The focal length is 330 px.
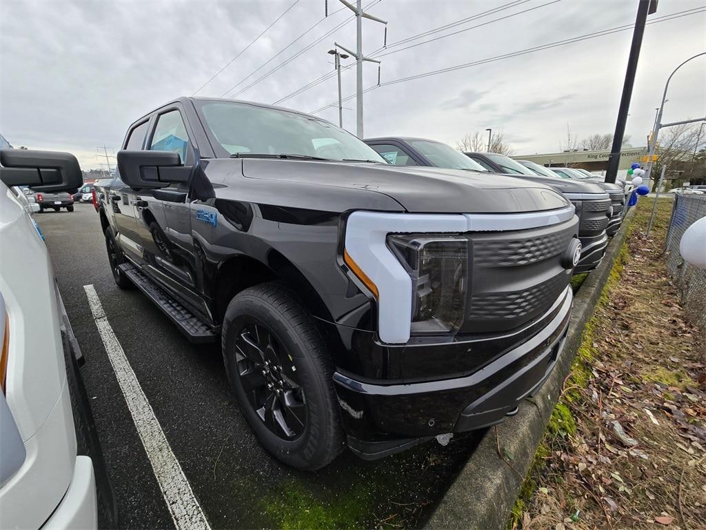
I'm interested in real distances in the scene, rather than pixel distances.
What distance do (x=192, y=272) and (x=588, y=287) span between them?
4179 mm

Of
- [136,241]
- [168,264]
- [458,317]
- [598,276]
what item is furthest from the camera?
[598,276]

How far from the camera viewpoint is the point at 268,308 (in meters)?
1.51

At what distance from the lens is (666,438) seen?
6.86 ft

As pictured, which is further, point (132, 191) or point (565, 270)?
point (132, 191)

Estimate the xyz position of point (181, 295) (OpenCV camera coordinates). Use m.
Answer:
(-1.26, 0.23, 2.46)

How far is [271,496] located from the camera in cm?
158

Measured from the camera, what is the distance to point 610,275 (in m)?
5.21

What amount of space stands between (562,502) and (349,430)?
3.80 ft

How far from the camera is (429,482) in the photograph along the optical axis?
1656mm

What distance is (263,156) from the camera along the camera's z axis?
6.51 ft

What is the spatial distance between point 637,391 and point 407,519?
221cm

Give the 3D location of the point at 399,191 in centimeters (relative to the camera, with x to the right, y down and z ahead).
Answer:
(17, -26, 121)

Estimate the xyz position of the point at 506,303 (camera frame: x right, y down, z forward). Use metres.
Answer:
(0.56, 0.14, 1.21)

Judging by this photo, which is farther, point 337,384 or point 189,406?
point 189,406

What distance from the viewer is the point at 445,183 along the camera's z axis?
1240 millimetres

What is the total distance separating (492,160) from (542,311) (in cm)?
519

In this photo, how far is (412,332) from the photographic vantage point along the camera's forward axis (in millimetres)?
1147

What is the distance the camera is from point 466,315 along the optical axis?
1.16 meters

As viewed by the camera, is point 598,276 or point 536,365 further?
point 598,276

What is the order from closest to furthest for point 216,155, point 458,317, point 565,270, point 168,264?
point 458,317
point 565,270
point 216,155
point 168,264

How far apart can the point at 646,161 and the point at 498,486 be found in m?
24.6

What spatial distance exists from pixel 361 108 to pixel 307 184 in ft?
41.9
